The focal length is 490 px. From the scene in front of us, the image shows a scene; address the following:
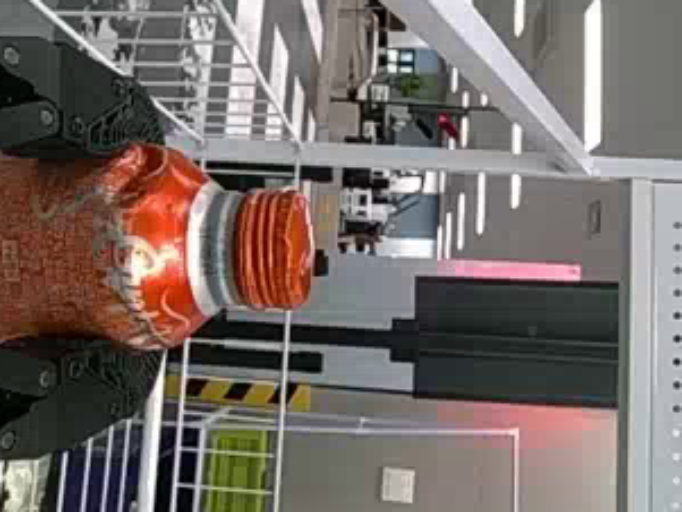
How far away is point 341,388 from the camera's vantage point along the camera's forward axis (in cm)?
199.0

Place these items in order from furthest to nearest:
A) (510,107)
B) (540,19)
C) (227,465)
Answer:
(540,19) > (227,465) > (510,107)

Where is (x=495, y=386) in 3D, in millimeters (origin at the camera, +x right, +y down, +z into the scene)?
(411, 347, 1315)

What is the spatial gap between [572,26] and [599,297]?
422.2 centimetres

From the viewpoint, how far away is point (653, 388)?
341 millimetres

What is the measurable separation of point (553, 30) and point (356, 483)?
488.8cm

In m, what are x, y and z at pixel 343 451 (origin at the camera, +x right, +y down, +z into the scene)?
(0.009, 0.785, 1.976)

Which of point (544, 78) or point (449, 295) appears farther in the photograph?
point (544, 78)

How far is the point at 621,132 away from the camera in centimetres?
342.1

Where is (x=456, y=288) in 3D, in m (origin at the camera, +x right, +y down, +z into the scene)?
(0.318, 0.090, 1.359)

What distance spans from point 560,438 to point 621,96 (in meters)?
2.673

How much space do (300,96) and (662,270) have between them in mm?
5504

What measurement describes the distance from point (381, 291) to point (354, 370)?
1.143 feet

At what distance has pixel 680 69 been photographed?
2.809m

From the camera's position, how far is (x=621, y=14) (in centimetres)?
354.2

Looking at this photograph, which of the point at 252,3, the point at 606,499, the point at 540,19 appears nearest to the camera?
the point at 606,499

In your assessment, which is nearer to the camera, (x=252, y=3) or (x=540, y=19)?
(x=252, y=3)

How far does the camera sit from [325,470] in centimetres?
197.7

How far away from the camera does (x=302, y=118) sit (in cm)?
569.1

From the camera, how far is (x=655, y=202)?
0.350m

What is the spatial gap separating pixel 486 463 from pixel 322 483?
0.646m

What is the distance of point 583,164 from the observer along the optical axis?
0.333 m

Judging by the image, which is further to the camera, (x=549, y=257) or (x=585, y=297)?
(x=549, y=257)
